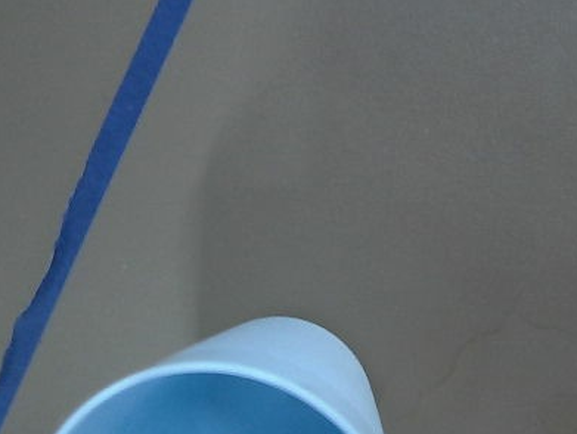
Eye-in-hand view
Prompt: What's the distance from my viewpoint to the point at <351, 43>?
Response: 20.8 centimetres

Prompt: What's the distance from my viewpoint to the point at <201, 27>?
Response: 21.5 centimetres

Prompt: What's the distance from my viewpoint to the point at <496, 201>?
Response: 20.5 centimetres

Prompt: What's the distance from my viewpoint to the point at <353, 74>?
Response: 20.9 centimetres

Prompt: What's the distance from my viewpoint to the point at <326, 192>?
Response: 21.3 centimetres

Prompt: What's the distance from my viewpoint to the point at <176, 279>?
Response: 22.3 centimetres

